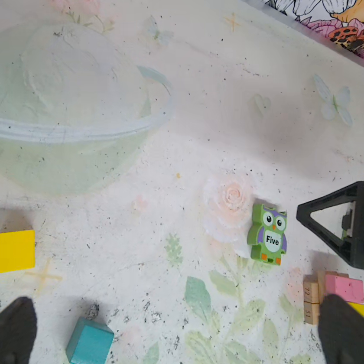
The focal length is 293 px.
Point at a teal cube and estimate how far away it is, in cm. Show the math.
Position in the image: (89, 344)
Edges: (70, 338), (109, 351)
Apparent size = sqrt((109 - 70)^2 + (351 - 338)^2) = 41 px
Real size: about 3.7 cm
Depth = focal length * real size / apparent size = 293 * 3.7 / 41 = 26.4 cm
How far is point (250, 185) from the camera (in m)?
0.423
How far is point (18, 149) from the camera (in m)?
0.297
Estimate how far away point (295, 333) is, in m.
0.400
